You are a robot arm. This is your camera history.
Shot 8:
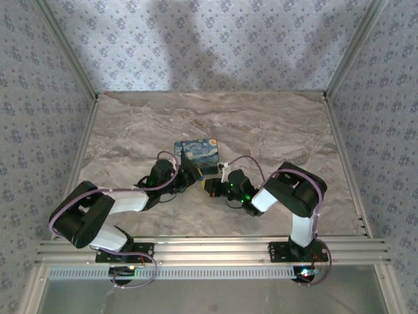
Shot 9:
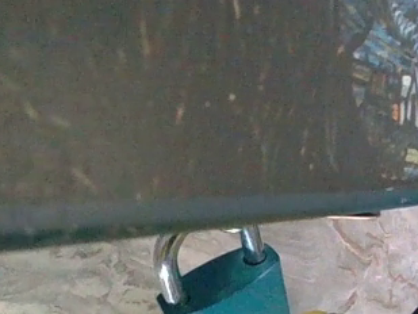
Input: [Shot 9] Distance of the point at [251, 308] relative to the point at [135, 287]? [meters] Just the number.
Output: 0.044
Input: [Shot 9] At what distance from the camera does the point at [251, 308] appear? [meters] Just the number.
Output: 0.105
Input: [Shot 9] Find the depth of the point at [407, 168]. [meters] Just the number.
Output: 0.090
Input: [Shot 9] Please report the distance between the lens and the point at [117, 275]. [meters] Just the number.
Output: 0.135
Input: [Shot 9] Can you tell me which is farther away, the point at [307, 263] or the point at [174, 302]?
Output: point at [307, 263]
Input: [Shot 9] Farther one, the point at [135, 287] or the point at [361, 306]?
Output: point at [361, 306]
